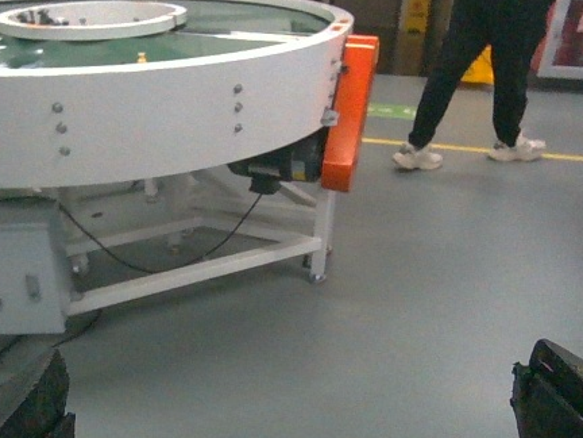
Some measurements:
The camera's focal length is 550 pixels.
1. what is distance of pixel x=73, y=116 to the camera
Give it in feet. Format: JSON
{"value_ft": 3}
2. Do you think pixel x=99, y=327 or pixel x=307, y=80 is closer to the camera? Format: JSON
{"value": "pixel x=307, y=80"}
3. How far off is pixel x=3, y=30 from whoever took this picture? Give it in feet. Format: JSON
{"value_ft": 5}
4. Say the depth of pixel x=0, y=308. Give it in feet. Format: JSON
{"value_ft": 4}
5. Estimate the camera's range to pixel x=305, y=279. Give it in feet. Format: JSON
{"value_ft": 6}
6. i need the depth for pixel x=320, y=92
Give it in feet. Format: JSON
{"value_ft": 5}
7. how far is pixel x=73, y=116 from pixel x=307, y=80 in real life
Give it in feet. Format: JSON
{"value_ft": 2}
